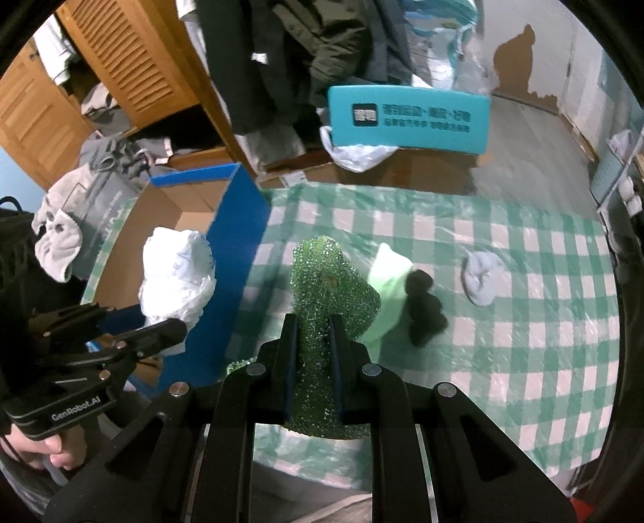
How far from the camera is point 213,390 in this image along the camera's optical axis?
72 millimetres

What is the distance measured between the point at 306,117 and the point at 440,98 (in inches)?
13.28

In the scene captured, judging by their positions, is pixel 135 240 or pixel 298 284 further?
pixel 135 240

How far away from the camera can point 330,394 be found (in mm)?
98

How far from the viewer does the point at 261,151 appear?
2.514 ft

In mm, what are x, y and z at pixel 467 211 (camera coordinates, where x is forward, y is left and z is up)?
(298, -220, 69)

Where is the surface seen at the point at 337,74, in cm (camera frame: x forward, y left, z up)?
(38.1, -5.0, 36.0)

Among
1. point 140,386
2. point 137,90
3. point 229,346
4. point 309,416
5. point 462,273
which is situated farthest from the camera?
point 137,90

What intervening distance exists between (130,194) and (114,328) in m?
0.671

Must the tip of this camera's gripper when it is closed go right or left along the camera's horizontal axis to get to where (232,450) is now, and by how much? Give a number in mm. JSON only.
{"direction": "left", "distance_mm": 20}

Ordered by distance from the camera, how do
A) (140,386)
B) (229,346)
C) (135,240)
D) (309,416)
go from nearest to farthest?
(309,416) < (140,386) < (229,346) < (135,240)

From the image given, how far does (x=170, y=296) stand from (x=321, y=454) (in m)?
0.232

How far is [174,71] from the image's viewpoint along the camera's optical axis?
0.493 meters

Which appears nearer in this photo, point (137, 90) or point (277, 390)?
point (277, 390)

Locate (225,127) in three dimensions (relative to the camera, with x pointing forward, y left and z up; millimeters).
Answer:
(744, 301, 465)

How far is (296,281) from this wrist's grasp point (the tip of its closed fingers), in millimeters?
28

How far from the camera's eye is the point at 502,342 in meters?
0.230

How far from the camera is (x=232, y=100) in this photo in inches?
19.82

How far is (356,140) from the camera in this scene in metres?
0.476

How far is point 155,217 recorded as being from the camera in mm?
398

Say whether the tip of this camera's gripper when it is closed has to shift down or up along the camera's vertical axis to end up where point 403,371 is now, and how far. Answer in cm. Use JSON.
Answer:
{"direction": "down", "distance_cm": 9.2}

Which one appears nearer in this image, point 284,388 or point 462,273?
point 284,388

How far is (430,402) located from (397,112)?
501 millimetres

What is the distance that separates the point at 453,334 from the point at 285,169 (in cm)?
72.7

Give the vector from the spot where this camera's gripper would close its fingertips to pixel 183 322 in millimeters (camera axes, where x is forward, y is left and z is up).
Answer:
(14, 85, -4)

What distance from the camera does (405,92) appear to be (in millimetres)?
374

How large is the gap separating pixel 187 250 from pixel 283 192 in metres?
0.281
